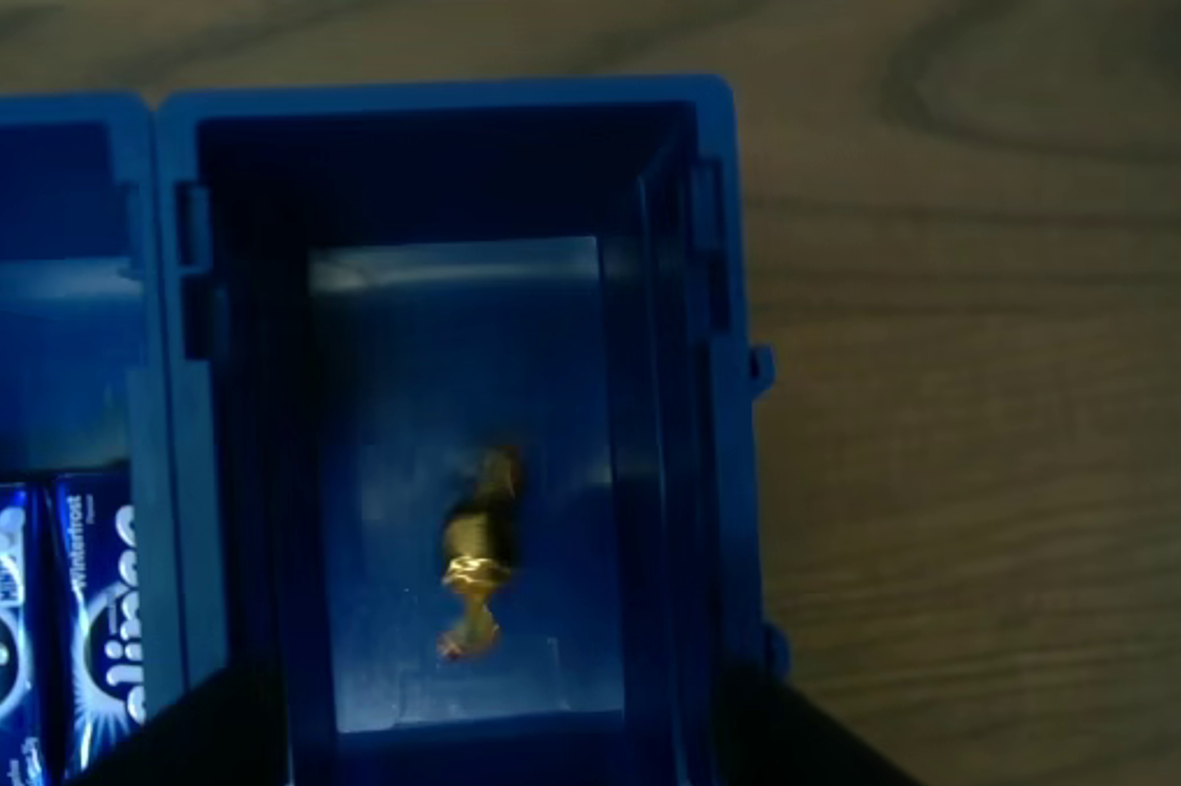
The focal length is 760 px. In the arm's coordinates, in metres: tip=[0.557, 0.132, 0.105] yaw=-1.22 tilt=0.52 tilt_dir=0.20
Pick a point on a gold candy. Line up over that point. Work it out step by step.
Gold candy: pixel (481, 550)
Spot straight below the gripper: (478, 548)
Gap right in the image ≈ 0.000 m
Gap up in the image ≈ 0.000 m
Image right, in the arm's axes = (cos(yaw), sin(yaw)) = (cos(-1.22), sin(-1.22)) = (0.344, -0.939)
Image up, in the arm's axes = (-sin(yaw), cos(yaw)) = (0.939, 0.344)
Move = gap right × image right + gap up × image up = 0.000 × (0.344, -0.939) + 0.000 × (0.939, 0.344) = (0.000, 0.000) m
Target = tip + move = (0.557, 0.132) + (0.000, 0.000) = (0.557, 0.132) m
Distance to move = √(0.000² + 0.000²) = 0.000 m
Already lined up (within 0.02 m)? 0.000 < 0.02, so yes
